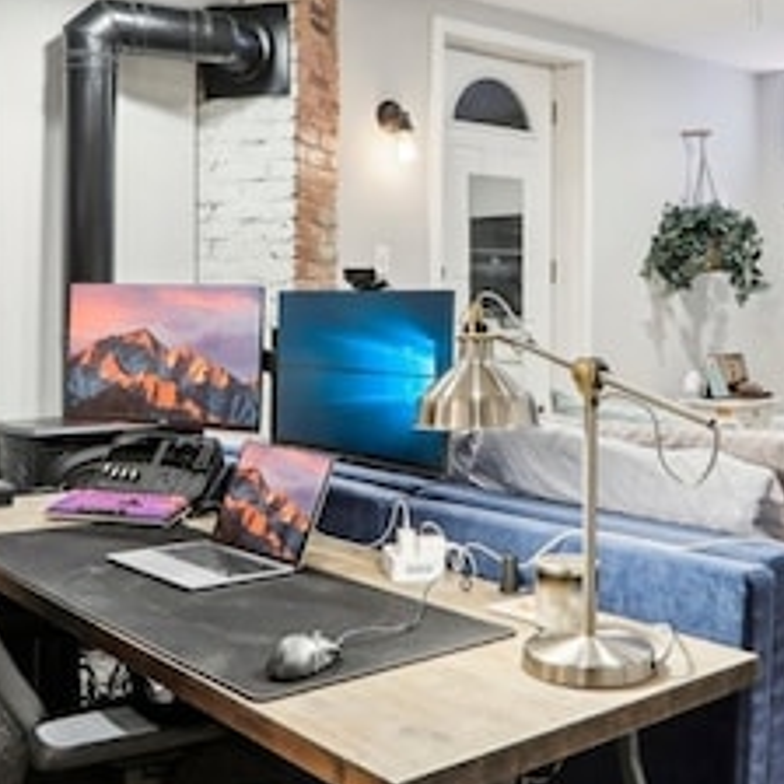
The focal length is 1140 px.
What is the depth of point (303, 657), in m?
1.47
